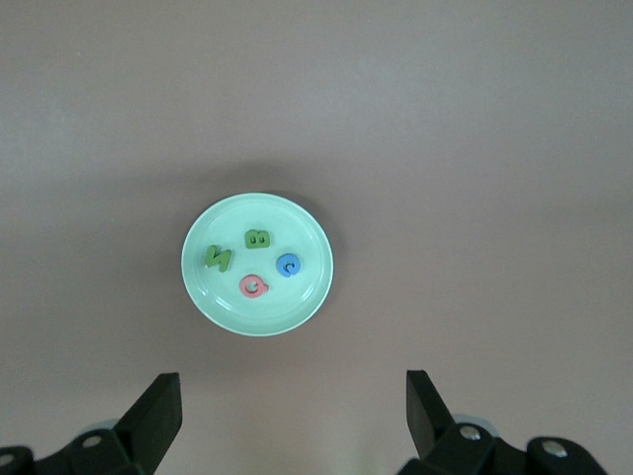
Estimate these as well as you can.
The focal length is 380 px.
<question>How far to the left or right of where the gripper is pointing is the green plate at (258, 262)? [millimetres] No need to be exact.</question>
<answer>Left by 68 millimetres</answer>
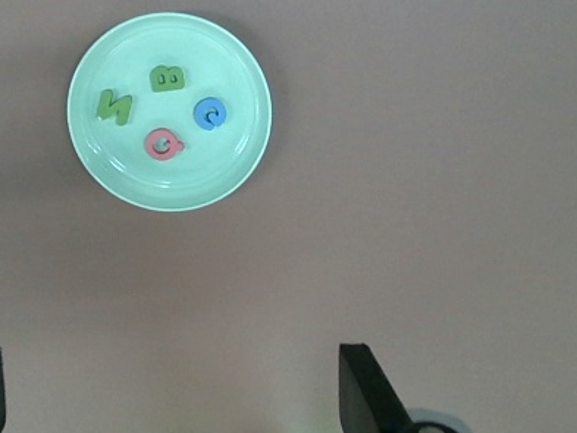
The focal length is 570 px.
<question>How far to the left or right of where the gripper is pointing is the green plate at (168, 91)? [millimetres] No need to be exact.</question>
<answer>Left by 26 millimetres</answer>
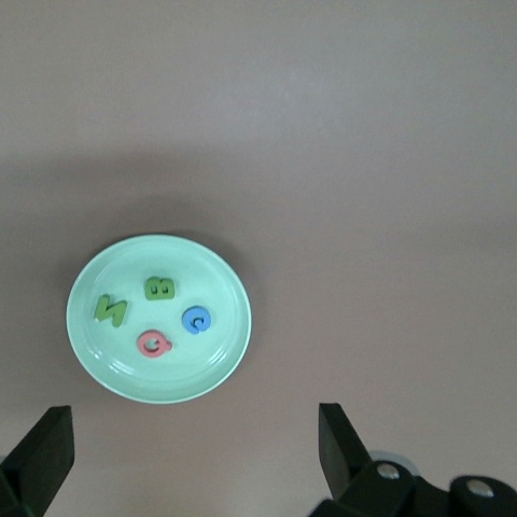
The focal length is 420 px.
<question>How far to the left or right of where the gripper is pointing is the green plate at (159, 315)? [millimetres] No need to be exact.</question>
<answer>Left by 58 millimetres</answer>
